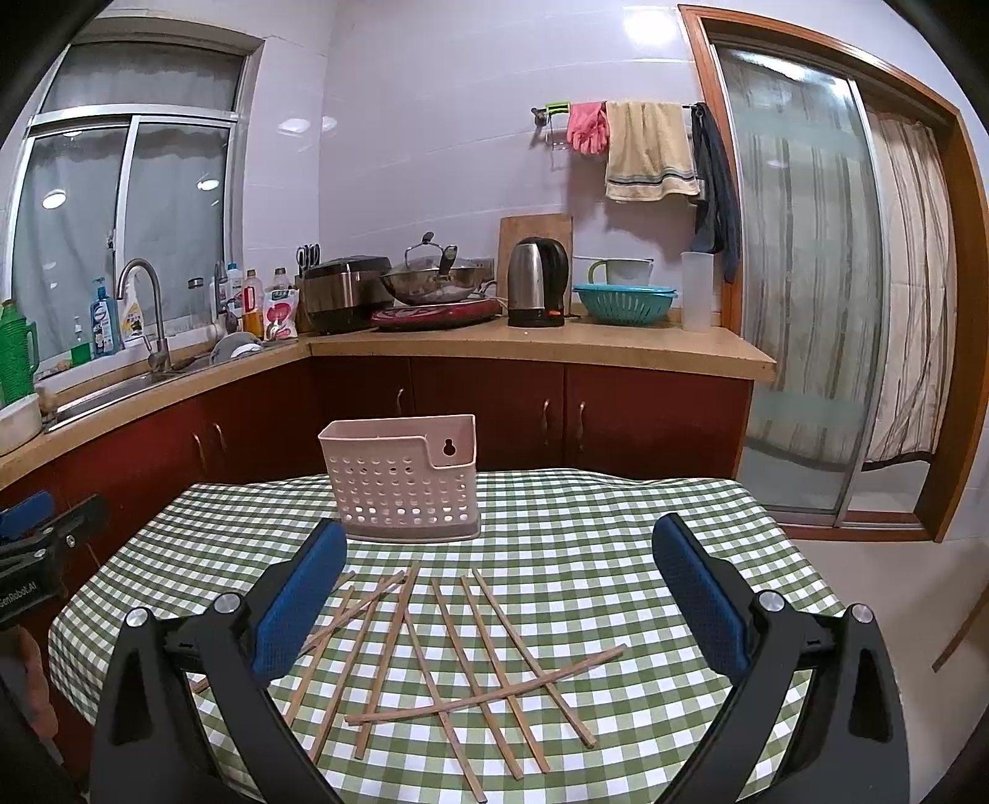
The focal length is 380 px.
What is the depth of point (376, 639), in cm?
30.4
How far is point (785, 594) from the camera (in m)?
0.30
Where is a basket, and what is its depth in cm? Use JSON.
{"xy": [403, 478], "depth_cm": 42.2}
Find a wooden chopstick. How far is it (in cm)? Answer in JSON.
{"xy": [444, 612], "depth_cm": 33.8}
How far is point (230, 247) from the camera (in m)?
1.19
